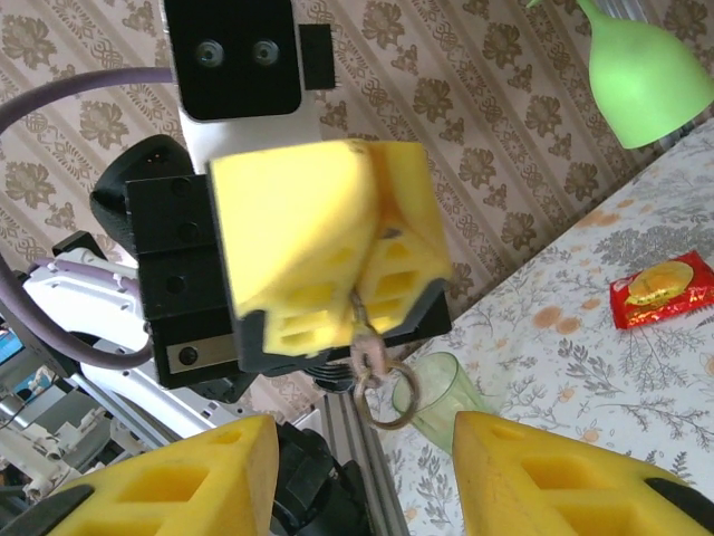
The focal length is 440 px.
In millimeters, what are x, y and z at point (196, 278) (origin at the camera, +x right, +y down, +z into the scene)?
(-52, 3, 139)

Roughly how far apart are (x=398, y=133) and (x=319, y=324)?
25.49 inches

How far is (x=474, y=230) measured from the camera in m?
0.757

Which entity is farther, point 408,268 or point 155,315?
point 155,315

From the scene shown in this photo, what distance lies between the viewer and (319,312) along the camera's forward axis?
0.097 m

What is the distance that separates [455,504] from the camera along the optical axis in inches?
16.59

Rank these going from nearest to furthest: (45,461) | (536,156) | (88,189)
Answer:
(88,189), (536,156), (45,461)

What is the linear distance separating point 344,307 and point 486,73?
28.19 inches

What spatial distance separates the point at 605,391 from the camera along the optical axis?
41.4 cm

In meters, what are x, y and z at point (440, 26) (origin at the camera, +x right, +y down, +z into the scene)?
(0.125, -0.377, 0.676)

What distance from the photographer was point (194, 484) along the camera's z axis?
7.2cm

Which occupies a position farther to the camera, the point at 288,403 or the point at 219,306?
the point at 288,403

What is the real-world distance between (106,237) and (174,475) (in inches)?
27.07

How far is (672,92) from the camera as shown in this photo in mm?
369

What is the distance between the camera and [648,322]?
44.0 centimetres

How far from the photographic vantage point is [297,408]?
0.780 metres

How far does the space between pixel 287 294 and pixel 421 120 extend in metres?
0.673
